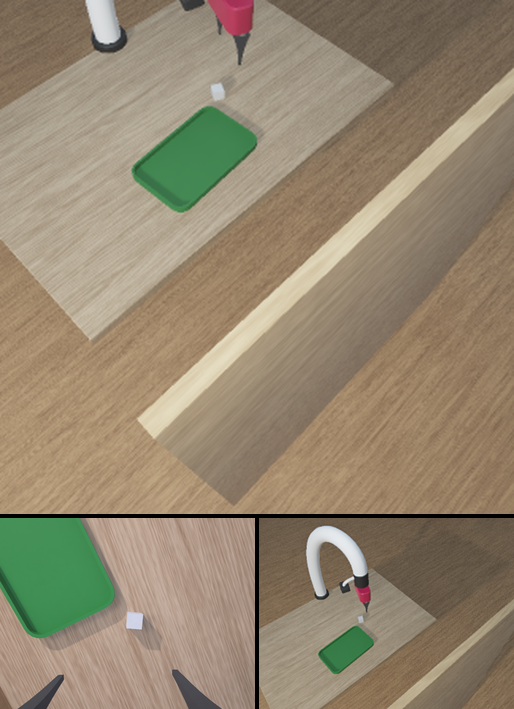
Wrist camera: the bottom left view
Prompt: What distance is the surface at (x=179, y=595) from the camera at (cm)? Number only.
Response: 28.6

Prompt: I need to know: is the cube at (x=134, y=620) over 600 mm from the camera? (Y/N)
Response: N

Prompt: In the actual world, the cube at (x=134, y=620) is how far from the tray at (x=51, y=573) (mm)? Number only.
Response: 165

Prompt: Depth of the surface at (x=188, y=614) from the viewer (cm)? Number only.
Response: 29.1

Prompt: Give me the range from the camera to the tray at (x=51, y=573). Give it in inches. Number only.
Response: 10.7

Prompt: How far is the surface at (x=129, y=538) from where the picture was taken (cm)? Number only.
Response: 27.2

